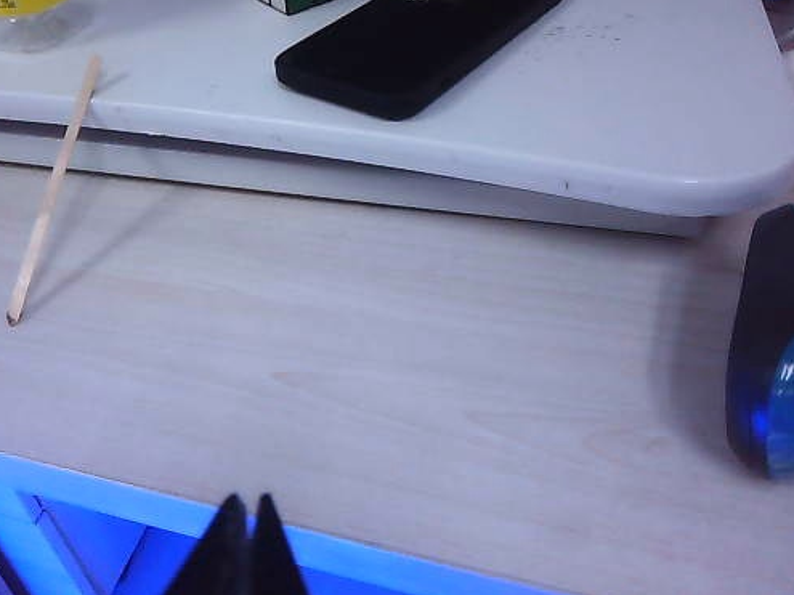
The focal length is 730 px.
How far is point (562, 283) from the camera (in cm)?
31.3
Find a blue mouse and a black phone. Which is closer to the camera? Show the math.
Blue mouse: pixel (778, 345), depth ≈ 21.6 cm
Black phone: pixel (385, 58), depth ≈ 34.6 cm
Comparison: 21.6 < 34.6
Closer: blue mouse
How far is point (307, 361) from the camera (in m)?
0.293
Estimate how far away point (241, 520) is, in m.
0.087
